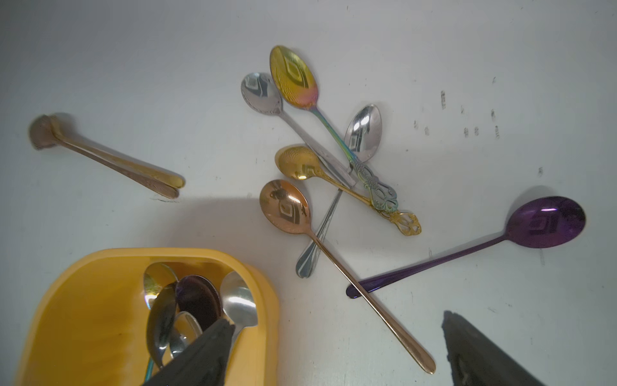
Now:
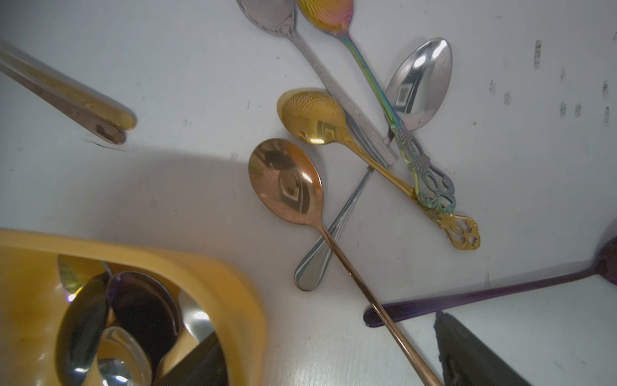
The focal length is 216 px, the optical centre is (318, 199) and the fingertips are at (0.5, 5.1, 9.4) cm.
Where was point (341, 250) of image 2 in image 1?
[325, 247]
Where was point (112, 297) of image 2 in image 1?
[178, 293]
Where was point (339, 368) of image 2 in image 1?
[333, 331]
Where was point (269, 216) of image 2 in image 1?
[275, 231]
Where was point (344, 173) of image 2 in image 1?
[323, 195]
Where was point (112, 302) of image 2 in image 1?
[178, 298]
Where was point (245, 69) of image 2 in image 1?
[252, 139]
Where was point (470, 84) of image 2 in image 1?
[399, 126]
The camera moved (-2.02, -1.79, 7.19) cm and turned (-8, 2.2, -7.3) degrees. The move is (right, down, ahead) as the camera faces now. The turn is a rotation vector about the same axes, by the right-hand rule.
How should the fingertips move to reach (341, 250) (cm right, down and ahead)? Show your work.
Match in image 1: (325, 247)
Lens distortion: small
Without the rotation = (325, 247) rotated by (8, -2.2, 7.3) degrees = (313, 216)
Disparity in y = 216 − 250 = -34 px
Pixels from centre = 216 − 199 = 17 px
Depth = (focal length × move down − pixels from centre × move ahead) / disparity = (216 × (-1.79) − 17 × 7.19) / (-34) = (-386.64 − 122.23) / (-34) = -508.87 / (-34) = 15.0 cm
Right of the camera ≈ 1.6 cm
Down from the camera ≈ 3.3 cm
From the fingertips = (right, down, depth) − fingertips = (1.6, 3.3, 15.0) − (0.5, 5.1, 9.4) = (1.1, -1.8, 5.6) cm
If I closed now, would that point be between the fingertips? no
